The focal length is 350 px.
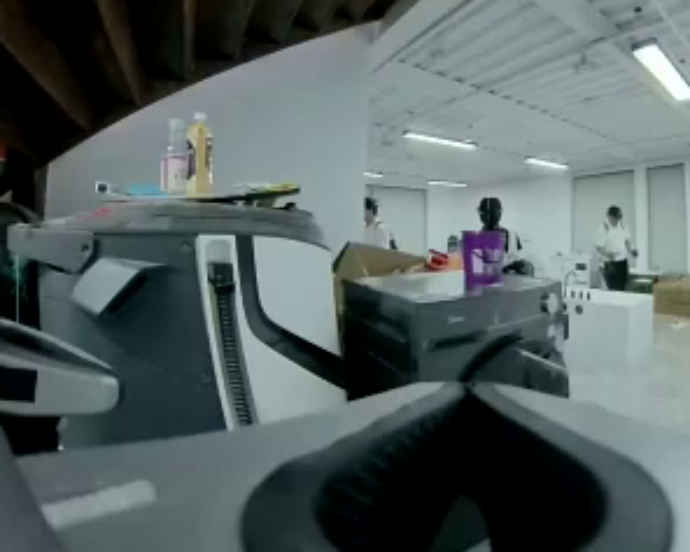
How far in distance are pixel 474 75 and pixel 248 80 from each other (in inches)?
88.01

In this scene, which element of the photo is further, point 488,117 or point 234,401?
point 488,117

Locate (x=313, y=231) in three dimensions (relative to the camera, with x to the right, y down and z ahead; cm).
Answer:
(-7.9, -10.8, 89.7)

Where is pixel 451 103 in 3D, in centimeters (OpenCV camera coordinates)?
(110.1, -192.2, 349.5)

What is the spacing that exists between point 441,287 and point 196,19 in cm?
159.6

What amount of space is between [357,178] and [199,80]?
3.639 ft

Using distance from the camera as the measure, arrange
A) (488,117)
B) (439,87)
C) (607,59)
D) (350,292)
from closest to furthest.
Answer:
(350,292), (607,59), (439,87), (488,117)

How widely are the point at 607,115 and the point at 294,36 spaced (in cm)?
380.4

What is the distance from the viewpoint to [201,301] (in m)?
0.713

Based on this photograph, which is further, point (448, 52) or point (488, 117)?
point (488, 117)

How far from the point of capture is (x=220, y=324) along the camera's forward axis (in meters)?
0.738

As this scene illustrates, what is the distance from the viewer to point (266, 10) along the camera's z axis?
1530 millimetres

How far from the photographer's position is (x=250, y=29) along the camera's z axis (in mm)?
1731

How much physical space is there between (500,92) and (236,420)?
3751 mm

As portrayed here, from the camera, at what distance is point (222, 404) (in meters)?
0.742

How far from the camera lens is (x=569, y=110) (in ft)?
10.816

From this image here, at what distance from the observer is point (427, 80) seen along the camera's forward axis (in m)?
3.091

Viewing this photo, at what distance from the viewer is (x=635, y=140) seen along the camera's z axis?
3.610 metres

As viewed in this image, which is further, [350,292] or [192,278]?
[350,292]

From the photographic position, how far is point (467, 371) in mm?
883

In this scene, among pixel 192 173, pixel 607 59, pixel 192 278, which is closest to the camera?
pixel 192 278

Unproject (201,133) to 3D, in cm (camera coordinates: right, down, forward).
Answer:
(-38.4, -34.6, 88.7)

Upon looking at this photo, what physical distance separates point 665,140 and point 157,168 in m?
5.694
